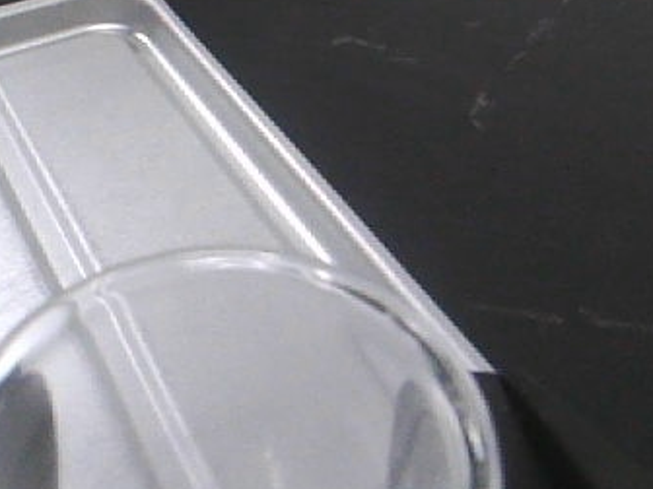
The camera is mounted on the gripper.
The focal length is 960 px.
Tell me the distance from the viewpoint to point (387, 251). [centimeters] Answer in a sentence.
The estimated depth of point (387, 251) from the camera is 18.8 centimetres.

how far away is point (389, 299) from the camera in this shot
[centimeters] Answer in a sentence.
Point (389, 299) lies at roughly 17.6 centimetres from the camera.

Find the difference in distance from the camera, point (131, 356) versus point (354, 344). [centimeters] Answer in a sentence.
The distance from the camera to point (131, 356) exceeds that to point (354, 344) by 3.0 centimetres.

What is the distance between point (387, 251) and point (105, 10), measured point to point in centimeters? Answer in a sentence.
Measured point to point, point (387, 251) and point (105, 10) are 10.5 centimetres apart.

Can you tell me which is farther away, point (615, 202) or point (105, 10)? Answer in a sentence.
Depth comparison of point (615, 202) and point (105, 10): the farther is point (105, 10).

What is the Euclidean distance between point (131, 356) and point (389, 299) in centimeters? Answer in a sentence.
As the crow flies, point (131, 356) to point (389, 299) is 5.1 centimetres.

